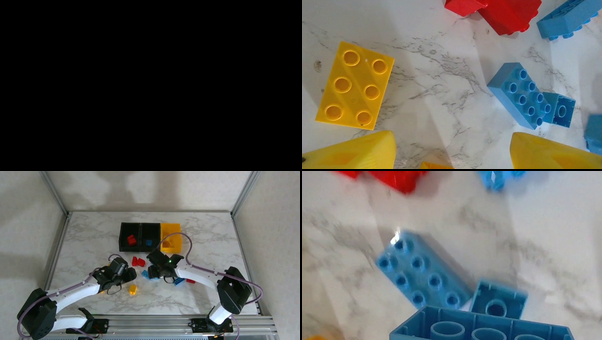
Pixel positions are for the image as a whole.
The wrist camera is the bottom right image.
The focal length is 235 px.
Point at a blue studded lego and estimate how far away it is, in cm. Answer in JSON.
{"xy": [425, 273], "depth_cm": 14.9}
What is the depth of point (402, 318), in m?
0.18
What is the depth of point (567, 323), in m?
0.16
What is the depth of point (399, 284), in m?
0.15
